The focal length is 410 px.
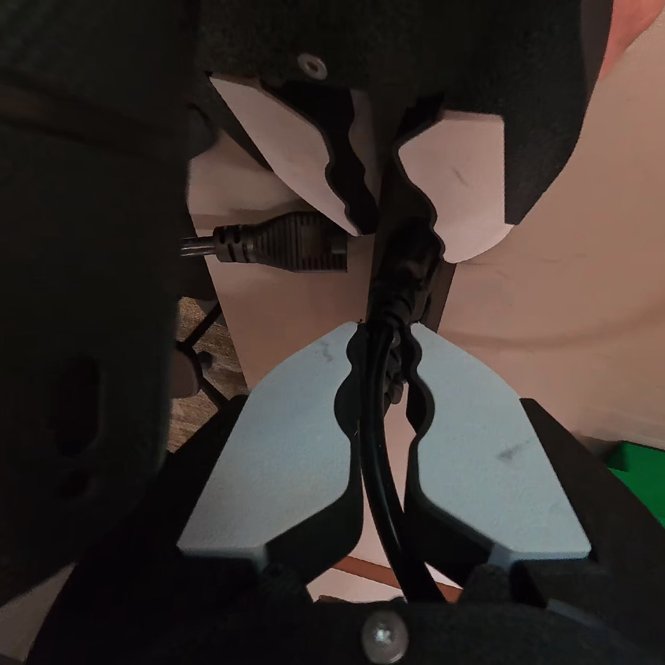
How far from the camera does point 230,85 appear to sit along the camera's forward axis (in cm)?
11.0

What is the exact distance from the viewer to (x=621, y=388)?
21.0 centimetres

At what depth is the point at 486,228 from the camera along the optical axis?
118 millimetres

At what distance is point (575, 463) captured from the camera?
0.233ft

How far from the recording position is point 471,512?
65mm

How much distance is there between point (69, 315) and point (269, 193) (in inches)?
7.40

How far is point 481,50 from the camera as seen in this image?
0.218 ft

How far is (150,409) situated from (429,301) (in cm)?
13.8

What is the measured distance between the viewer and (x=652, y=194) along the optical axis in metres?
0.15

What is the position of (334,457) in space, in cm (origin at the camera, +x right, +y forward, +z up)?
(0.1, 7.9, -2.5)

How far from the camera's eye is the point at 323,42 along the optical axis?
0.07 metres

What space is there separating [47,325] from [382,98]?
6.50 inches

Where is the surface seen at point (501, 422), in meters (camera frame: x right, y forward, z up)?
(0.037, 0.083, -0.020)
